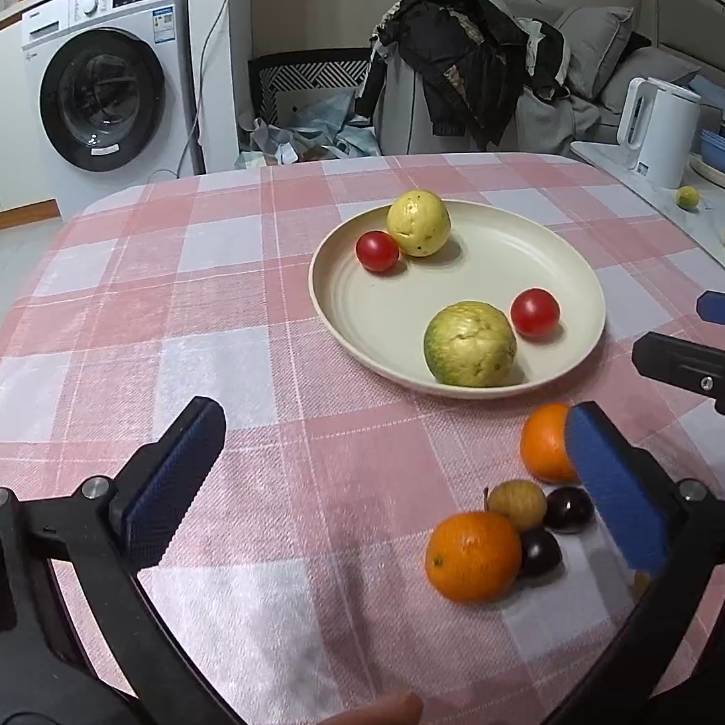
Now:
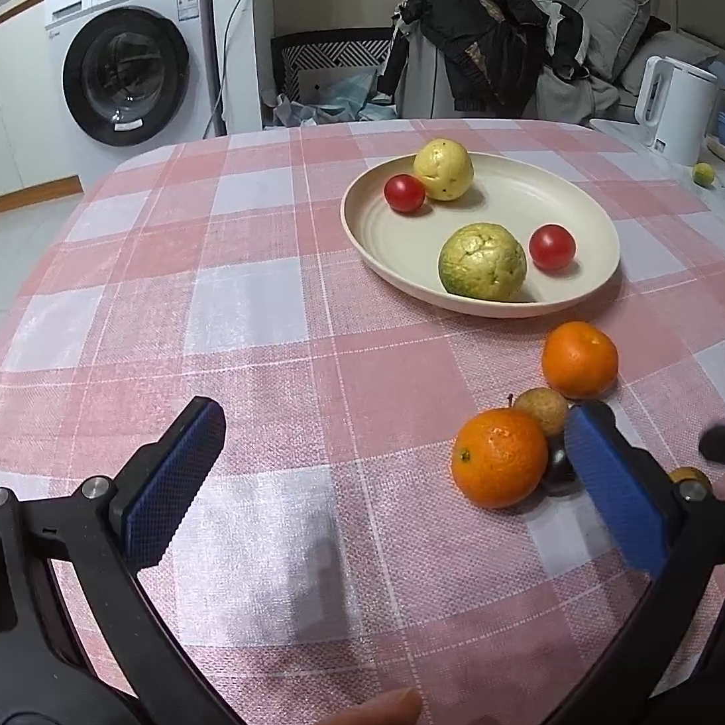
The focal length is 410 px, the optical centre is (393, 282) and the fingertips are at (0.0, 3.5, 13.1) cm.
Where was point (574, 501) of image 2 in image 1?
[551, 589]
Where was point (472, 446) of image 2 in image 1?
[444, 554]
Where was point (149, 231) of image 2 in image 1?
[115, 289]
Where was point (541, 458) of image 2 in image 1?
[516, 559]
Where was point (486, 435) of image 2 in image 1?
[458, 545]
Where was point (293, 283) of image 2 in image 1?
[262, 357]
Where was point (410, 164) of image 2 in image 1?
[383, 218]
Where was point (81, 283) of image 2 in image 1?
[49, 346]
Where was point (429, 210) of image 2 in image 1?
[403, 268]
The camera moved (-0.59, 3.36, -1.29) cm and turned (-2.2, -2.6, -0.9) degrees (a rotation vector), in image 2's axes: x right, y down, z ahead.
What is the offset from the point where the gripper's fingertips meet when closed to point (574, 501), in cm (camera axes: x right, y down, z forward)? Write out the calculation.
In image 1: (551, 589)
Lens distortion: too large to triangulate
Depth by eye: about 14.6 cm
Right of the camera: about 7.8 cm
Down from the camera: about 9.5 cm
From the fingertips = (right, down, depth) - fingertips = (7.8, 9.5, 14.6) - (0.0, 3.5, 13.1) = (7.8, 6.0, 1.5) cm
Between the fingers? no
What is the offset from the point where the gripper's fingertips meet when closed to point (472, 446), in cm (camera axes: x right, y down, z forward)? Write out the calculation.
In image 1: (444, 554)
Lens distortion: too large to triangulate
Depth by eye: about 13.8 cm
Right of the camera: about 2.9 cm
Down from the camera: about 6.0 cm
From the fingertips = (right, down, depth) - fingertips = (2.9, 6.0, 13.8) - (0.0, 3.5, 13.1) = (2.9, 2.5, 0.7) cm
Between the fingers? no
